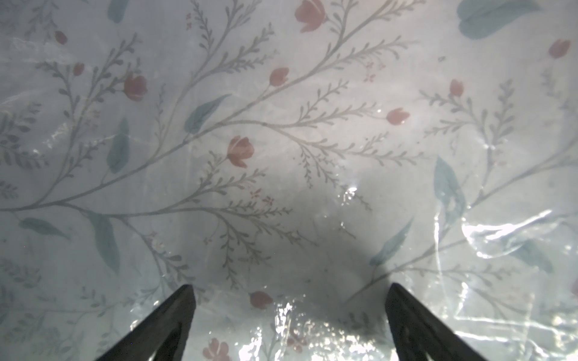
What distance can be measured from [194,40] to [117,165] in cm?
8.2

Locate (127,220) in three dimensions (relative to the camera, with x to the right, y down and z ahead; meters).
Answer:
(-0.095, 0.023, 0.120)

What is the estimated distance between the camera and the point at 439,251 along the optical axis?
94mm

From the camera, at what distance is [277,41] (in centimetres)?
10.5

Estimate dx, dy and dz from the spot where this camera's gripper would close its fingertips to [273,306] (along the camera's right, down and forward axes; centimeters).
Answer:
(-0.8, 1.2, 1.1)

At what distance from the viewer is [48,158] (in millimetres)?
128

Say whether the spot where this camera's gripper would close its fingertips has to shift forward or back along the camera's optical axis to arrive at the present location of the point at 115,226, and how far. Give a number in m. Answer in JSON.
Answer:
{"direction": "forward", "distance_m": 0.026}

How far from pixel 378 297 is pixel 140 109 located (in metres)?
0.160

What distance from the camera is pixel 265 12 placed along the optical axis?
0.106 metres

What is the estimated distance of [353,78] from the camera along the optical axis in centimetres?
9.9

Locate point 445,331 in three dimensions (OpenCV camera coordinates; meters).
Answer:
(0.051, 0.047, 0.066)

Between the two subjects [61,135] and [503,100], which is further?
[61,135]

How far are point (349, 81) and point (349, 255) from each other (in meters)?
0.080

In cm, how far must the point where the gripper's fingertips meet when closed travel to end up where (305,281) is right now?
1.2

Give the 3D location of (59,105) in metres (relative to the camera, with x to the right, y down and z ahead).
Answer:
(-0.144, -0.044, 0.127)

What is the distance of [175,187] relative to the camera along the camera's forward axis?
0.115m

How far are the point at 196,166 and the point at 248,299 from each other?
7.3 cm

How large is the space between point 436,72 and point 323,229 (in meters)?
0.087

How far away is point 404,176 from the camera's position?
9.6cm

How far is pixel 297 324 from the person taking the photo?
4.09 inches

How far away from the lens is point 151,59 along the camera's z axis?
117mm

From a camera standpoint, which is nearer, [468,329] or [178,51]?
[468,329]

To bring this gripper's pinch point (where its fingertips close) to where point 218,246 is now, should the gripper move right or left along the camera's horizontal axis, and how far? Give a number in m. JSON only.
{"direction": "left", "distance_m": 0.038}

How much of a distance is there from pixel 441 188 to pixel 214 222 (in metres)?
0.114

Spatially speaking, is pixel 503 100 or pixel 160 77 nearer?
pixel 503 100
